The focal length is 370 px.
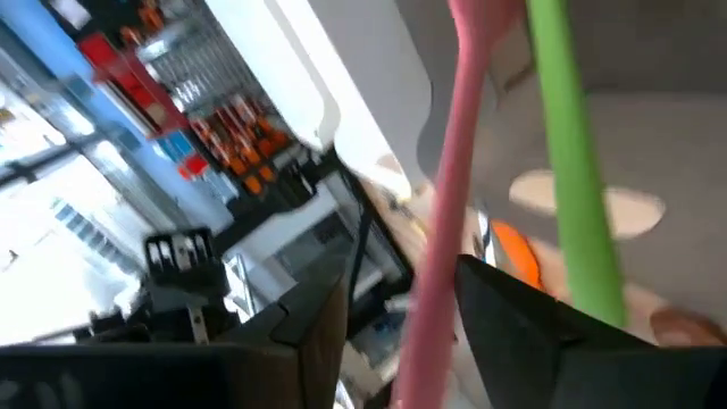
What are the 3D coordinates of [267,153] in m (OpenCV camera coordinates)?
(-0.743, -0.418, 2.756)

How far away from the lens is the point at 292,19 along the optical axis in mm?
292

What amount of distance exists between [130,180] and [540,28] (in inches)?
190.97

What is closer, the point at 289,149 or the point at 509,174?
the point at 509,174

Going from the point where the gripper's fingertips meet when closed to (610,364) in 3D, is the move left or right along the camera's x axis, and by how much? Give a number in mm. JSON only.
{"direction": "right", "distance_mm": 21}

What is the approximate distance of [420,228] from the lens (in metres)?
0.620

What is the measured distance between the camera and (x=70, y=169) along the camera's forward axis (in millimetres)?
3655

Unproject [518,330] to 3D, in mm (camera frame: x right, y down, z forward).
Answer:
(29, 23, 70)

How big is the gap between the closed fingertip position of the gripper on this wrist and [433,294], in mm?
11

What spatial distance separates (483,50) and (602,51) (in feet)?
0.218

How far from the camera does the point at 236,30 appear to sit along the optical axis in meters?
0.430

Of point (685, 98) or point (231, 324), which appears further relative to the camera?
point (231, 324)

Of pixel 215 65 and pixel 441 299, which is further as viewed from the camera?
pixel 215 65

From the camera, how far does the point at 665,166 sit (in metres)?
0.176

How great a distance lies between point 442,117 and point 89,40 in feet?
7.436

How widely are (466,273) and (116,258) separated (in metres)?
4.681

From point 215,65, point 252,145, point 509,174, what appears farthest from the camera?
point 252,145

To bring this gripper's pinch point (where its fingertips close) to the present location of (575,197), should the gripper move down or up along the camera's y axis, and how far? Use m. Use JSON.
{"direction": "up", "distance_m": 0.022}

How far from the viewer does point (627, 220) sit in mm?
218

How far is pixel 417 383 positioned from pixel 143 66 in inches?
21.58

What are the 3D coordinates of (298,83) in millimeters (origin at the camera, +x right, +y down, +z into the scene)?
(-83, -153, 444)

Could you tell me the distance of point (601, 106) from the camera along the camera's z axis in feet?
0.605

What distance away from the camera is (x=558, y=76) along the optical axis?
4.40 inches

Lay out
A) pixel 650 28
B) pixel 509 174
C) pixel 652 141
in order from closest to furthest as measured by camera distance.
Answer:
pixel 650 28 → pixel 652 141 → pixel 509 174

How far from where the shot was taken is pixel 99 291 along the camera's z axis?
3.602 m

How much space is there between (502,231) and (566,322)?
308 mm

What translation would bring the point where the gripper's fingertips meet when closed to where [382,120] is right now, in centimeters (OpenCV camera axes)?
(-0.2, -6.6, 8.9)
